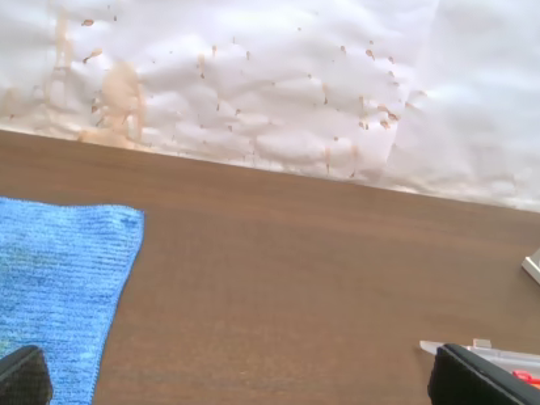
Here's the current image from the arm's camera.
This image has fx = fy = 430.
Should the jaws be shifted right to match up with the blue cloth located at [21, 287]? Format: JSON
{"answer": false}

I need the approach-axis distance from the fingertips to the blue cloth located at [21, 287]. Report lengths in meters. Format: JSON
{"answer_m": 0.189}

